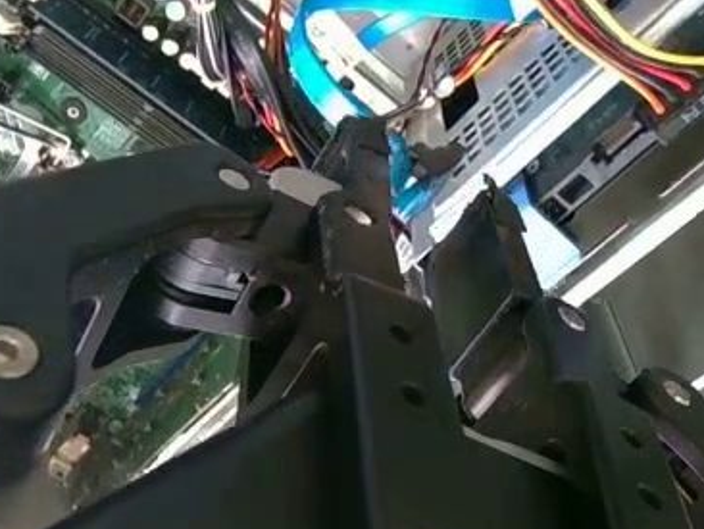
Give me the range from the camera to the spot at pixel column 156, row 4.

About 29.8 centimeters from the camera.

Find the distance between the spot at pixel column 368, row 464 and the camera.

Looks like 7.0 centimeters.

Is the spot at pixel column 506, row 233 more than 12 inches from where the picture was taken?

No

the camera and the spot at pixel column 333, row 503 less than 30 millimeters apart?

No

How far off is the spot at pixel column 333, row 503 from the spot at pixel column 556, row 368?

It's about 4.5 centimeters.

